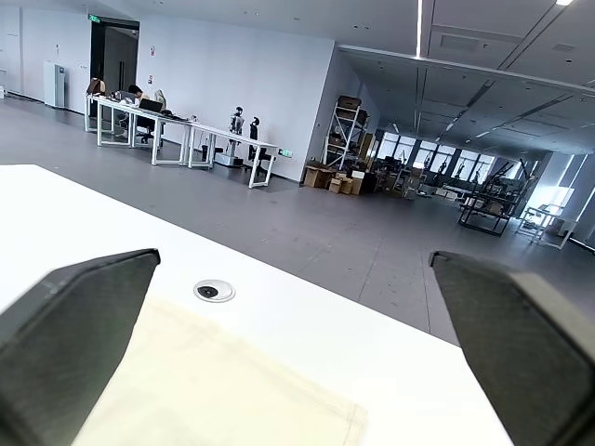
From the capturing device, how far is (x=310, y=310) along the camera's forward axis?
0.410m

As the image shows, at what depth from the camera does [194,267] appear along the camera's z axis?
447 millimetres

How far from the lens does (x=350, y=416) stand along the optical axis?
26.8cm

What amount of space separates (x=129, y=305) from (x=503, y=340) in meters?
0.097

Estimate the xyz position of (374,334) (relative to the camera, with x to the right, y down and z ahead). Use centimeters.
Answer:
(10.8, 13.3, 39.4)

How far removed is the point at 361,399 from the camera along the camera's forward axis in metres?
0.290

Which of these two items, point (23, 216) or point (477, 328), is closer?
point (477, 328)

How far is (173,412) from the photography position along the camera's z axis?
234mm

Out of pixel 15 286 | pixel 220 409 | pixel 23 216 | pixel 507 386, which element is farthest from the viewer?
pixel 23 216

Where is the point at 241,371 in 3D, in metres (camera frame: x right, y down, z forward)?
(-0.057, 0.134, 0.287)

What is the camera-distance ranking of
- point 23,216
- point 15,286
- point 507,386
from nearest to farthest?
1. point 507,386
2. point 15,286
3. point 23,216

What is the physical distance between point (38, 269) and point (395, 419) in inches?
17.94

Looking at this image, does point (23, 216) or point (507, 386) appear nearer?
point (507, 386)

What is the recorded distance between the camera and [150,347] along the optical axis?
0.947ft

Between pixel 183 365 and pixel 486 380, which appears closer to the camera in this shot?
pixel 486 380

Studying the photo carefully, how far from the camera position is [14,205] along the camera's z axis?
0.492 metres

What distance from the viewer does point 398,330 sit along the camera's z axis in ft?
1.356

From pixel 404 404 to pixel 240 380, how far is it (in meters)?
0.173

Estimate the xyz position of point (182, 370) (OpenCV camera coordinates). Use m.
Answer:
(-0.110, 0.127, 0.273)

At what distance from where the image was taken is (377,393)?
0.301 m

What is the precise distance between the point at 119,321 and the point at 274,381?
9.53 inches

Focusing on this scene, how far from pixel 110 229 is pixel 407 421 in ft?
1.740

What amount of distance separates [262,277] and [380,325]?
19.7 centimetres
